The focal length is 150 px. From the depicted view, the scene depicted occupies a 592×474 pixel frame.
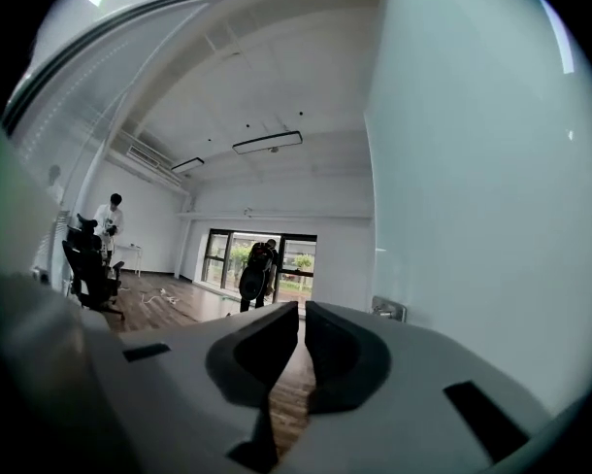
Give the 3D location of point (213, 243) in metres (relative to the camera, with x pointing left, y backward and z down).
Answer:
(2.432, -3.983, 0.198)

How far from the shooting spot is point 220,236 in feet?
12.887

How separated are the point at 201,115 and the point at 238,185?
192.8 cm

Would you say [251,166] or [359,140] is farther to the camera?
[251,166]

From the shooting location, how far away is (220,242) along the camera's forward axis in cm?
389.3

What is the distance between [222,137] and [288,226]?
2.324m

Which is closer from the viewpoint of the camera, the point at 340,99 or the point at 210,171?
the point at 340,99

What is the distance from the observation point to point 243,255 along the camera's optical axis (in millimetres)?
3607

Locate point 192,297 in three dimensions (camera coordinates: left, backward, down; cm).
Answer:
(216.3, -260.5, 128.3)

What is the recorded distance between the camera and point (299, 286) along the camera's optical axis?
10.165 ft

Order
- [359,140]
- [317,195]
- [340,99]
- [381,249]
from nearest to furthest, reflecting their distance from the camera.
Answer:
1. [381,249]
2. [340,99]
3. [359,140]
4. [317,195]

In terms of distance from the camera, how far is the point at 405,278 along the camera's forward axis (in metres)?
0.337

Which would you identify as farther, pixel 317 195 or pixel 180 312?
pixel 317 195

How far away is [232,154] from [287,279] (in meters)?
3.037

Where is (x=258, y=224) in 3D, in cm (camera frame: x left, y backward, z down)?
(90.3, -346.8, -29.0)

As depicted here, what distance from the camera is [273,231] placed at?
10.906 ft

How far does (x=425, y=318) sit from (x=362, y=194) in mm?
2794

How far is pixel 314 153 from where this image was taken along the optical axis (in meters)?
2.570

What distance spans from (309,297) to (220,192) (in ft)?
11.702

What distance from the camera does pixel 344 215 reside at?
2573 millimetres

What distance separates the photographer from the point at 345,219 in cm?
282.5

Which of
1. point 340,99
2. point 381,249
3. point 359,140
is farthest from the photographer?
point 359,140

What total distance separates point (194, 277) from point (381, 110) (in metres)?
4.909
